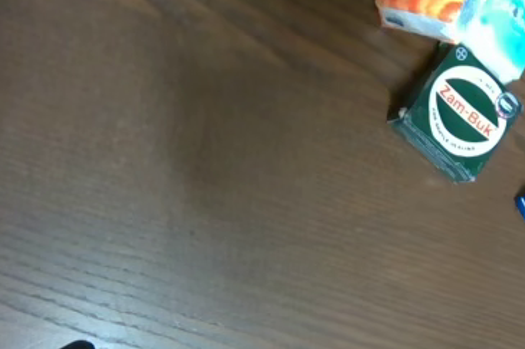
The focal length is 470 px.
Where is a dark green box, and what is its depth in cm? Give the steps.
Location: (458, 115)
Endpoints: (427, 157), (490, 74)
Apparent size = sqrt((490 - 427)^2 + (157 - 74)^2) = 104 px
True size ≈ 6.5 cm
Depth = focal length * true size / apparent size = 470 * 6.5 / 104 = 29.4 cm
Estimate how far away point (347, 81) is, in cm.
29.1
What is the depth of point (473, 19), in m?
0.277
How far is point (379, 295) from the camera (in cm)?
29.8
